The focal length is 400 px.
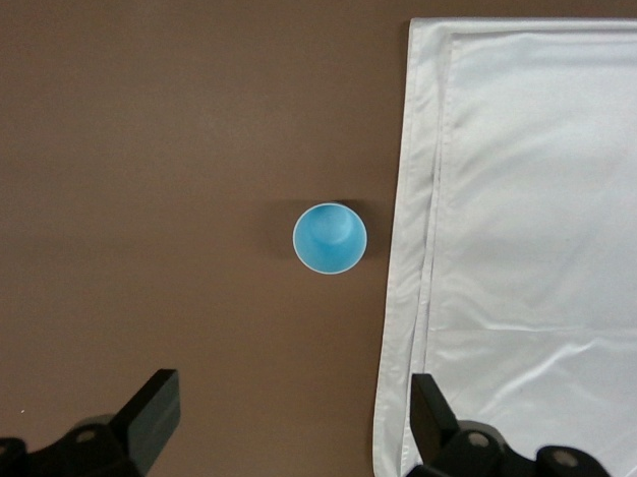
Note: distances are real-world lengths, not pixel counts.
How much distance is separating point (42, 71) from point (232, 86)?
0.752 feet

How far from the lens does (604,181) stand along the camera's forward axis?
1.510 feet

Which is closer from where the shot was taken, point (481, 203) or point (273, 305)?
point (481, 203)

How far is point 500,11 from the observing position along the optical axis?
1.404 feet

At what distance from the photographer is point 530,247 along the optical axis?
483 millimetres

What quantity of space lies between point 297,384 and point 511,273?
32.0 centimetres

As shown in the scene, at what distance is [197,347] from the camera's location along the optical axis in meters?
0.541

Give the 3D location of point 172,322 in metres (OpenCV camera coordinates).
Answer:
(-0.199, 0.115, 0.535)

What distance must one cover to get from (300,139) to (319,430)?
0.405 meters

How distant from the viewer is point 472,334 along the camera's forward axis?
513 millimetres

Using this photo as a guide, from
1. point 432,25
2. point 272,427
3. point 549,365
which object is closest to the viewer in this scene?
point 432,25

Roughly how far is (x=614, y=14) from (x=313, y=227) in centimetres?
40.0

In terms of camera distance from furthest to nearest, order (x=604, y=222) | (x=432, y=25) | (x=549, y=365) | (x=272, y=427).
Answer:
(x=272, y=427)
(x=549, y=365)
(x=604, y=222)
(x=432, y=25)

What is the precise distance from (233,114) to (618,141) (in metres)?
0.448

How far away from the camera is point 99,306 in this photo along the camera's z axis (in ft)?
1.756

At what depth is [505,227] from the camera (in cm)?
47.9

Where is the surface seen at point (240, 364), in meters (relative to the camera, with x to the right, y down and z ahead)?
(-0.108, 0.175, 0.544)

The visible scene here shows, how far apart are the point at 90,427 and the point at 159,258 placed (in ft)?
1.425

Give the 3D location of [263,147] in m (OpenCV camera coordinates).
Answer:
(-0.067, -0.109, 0.477)

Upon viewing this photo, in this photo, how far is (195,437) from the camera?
0.576m

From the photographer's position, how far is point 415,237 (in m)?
0.489

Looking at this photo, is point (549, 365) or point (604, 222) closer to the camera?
point (604, 222)

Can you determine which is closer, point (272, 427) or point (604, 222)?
point (604, 222)
